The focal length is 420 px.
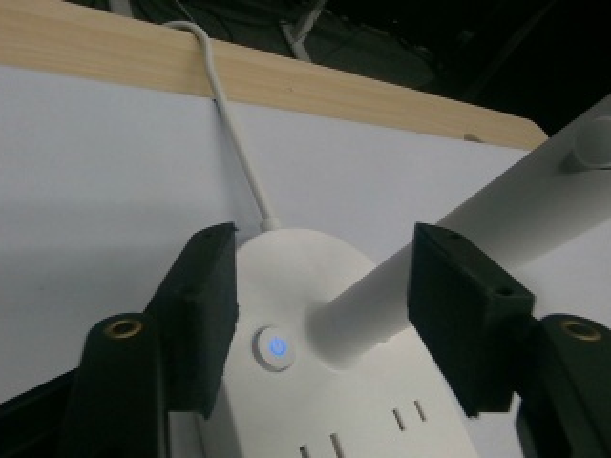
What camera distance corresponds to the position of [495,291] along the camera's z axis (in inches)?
2.77

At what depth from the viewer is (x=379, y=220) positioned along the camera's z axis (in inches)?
10.68

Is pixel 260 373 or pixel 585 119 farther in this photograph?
pixel 260 373

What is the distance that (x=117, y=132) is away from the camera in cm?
19.8

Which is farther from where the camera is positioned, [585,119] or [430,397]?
[430,397]

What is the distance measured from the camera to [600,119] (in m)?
0.082

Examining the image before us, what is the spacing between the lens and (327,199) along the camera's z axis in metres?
0.255

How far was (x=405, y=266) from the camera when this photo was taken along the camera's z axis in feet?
0.341

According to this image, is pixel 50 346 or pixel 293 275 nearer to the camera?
pixel 50 346

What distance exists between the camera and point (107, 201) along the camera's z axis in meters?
0.176

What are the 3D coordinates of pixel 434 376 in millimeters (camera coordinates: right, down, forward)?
(55, 63, 178)

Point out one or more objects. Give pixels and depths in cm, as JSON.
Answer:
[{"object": "blue-lit power button", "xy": [272, 348], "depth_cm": 14.2}, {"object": "stem", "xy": [369, 310], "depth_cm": 13.4}]

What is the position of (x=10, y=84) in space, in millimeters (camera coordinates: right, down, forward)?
(-134, -66, 181)

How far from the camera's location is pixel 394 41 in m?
2.167

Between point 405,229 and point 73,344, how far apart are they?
0.207 metres

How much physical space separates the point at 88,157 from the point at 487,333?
0.583 feet

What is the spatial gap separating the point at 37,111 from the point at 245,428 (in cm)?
16.4

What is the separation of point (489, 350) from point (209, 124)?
201 millimetres
